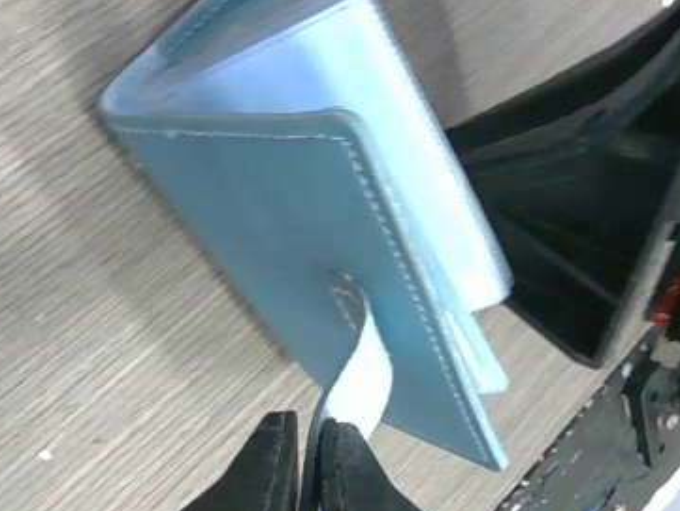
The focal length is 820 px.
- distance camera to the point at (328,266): 15.7 centimeters
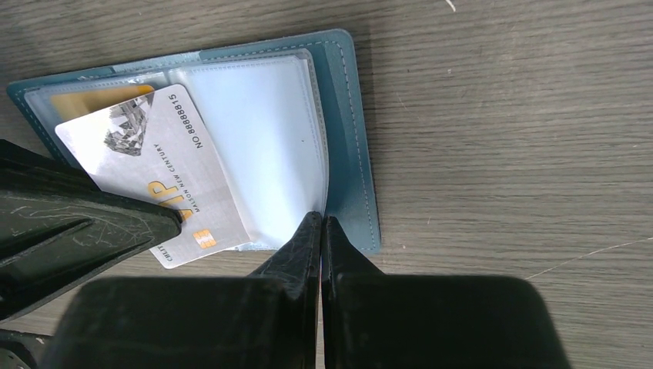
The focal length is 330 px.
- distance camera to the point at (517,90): 11.5 centimeters
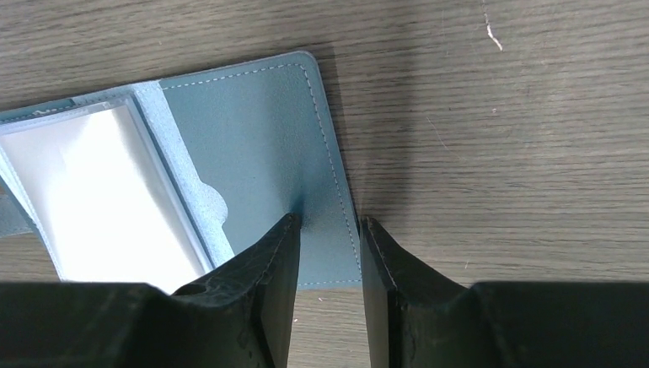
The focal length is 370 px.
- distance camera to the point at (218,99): 13.3 centimeters
